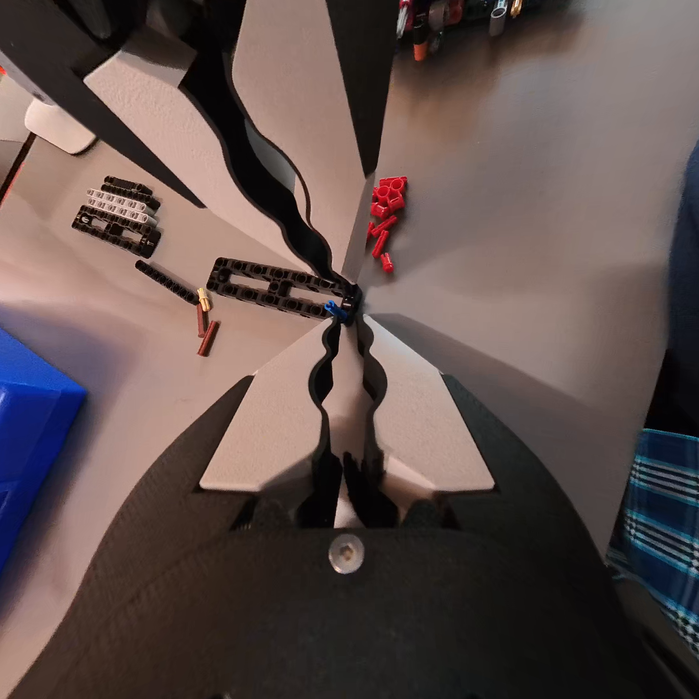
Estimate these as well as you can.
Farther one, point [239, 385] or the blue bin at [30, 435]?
The blue bin at [30, 435] is deeper.
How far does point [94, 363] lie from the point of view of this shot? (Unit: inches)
8.8 inches from the camera.
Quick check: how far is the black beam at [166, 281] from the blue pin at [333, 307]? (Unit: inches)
It's about 5.3 inches.
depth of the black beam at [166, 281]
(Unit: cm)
That's 20.4 centimeters.
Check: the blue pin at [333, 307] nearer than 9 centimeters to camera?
No
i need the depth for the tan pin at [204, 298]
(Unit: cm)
Somewhere near 19.4 centimeters.
